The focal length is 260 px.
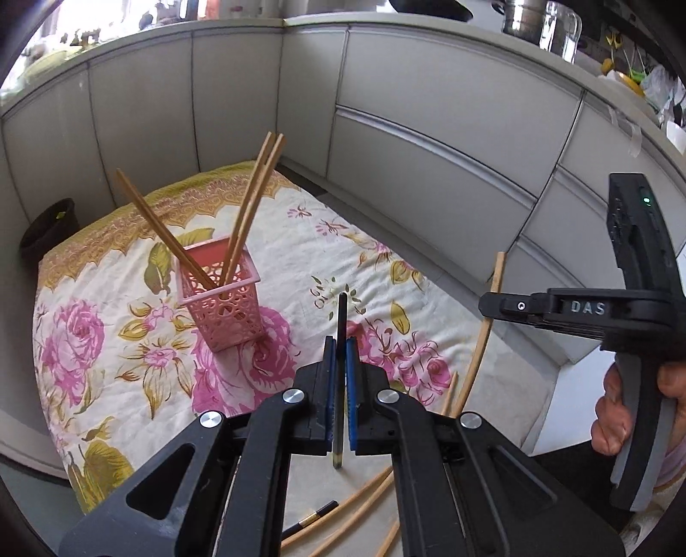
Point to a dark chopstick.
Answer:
(340, 337)

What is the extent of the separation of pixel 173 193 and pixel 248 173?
0.590 ft

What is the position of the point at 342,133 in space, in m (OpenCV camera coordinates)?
(-0.003, -0.539, 0.862)

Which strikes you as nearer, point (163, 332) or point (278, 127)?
point (163, 332)

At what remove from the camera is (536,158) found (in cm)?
46.1

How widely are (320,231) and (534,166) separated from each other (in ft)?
1.774

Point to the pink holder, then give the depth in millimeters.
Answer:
[220,300], 223 millimeters

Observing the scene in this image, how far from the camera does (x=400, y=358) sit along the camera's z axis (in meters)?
0.303

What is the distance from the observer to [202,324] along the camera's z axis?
231 mm

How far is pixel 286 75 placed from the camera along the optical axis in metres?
0.877

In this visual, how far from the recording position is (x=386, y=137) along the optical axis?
74.8 centimetres

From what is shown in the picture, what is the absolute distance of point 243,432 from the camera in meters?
0.064

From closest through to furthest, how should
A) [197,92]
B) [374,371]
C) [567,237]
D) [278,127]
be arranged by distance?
[374,371]
[567,237]
[197,92]
[278,127]

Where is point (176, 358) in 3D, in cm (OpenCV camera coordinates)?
(-19.6, 9.3, 25.8)

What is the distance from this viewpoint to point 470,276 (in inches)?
31.35

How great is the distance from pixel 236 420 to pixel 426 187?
0.803 meters

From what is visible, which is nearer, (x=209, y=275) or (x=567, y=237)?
(x=209, y=275)

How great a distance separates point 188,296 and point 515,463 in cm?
25.6

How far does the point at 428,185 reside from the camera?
737 mm

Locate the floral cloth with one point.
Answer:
[107,342]
